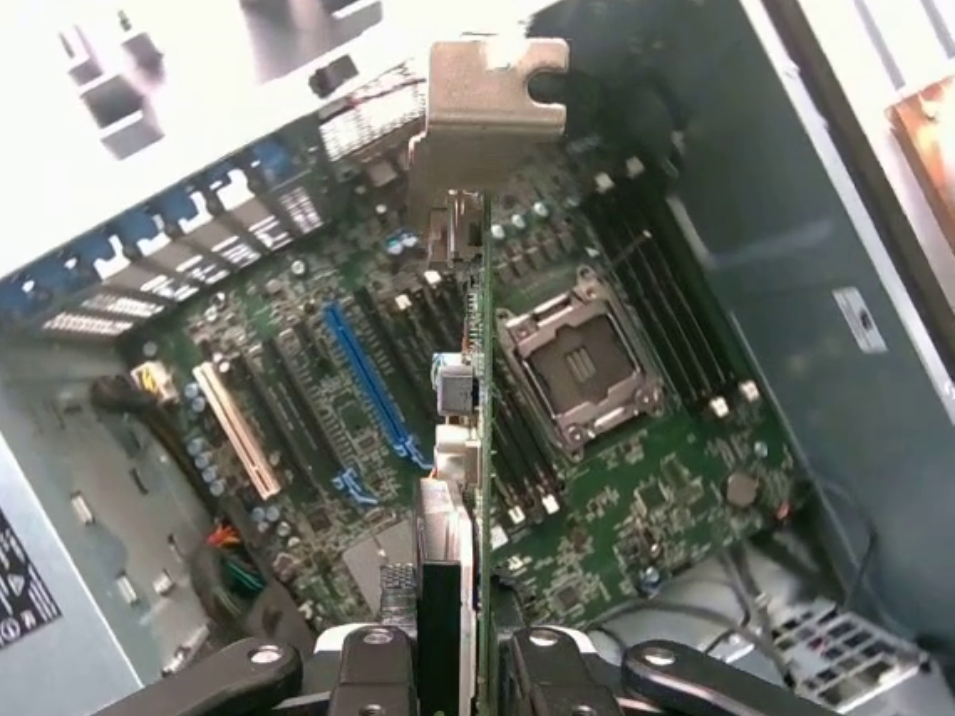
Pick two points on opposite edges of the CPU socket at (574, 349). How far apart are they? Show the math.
True size ≈ 8.5 cm
Edge pixels: (548, 300), (615, 426)
Size in pixels = √((615 − 548)² + (426 − 300)²) = 143 px
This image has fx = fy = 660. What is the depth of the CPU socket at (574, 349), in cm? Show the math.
Distance = focal length × true size ÷ size in pixels = 660 × 8.5 ÷ 143 = 39.2 cm
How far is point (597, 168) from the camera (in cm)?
39.2
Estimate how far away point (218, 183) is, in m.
0.279
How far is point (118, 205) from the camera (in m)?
0.240
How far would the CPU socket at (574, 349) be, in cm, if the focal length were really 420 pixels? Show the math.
Distance = focal length × true size ÷ size in pixels = 420 × 8.5 ÷ 143 = 25.0 cm
